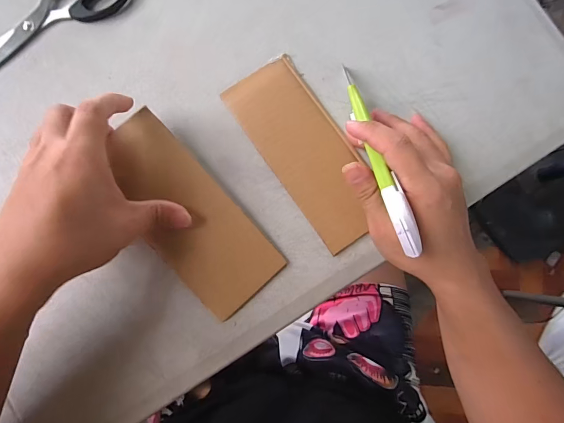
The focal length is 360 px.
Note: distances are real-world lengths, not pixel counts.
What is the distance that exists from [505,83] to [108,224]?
1.262 ft

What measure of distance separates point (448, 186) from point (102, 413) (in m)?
0.325

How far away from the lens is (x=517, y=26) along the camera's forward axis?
360 millimetres

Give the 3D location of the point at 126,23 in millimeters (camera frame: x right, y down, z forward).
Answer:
(-148, -179, 338)

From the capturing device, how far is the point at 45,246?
0.681 feet

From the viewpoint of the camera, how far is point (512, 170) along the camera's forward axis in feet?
1.104

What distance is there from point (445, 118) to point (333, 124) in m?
0.110

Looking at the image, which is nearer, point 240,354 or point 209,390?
point 240,354

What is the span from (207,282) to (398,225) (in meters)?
0.160

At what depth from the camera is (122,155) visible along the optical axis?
28.6 centimetres

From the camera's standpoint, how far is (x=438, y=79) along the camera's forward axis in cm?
34.8

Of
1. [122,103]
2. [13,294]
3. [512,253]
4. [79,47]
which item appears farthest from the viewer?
[512,253]

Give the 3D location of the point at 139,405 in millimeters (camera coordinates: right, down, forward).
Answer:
(-116, 158, 289)

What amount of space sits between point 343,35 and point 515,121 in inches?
7.49

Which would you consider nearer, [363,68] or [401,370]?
[363,68]

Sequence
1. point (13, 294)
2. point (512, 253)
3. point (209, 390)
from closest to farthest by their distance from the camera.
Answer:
point (13, 294) < point (209, 390) < point (512, 253)

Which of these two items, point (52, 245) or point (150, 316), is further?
point (150, 316)

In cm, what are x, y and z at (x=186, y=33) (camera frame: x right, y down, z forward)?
(-9.2, -17.3, 34.4)

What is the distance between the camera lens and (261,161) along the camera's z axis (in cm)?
32.7

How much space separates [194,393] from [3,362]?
0.277m

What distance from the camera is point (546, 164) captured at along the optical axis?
1.071 meters

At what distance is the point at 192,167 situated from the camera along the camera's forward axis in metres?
0.302

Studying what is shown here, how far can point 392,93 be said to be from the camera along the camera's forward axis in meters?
0.340
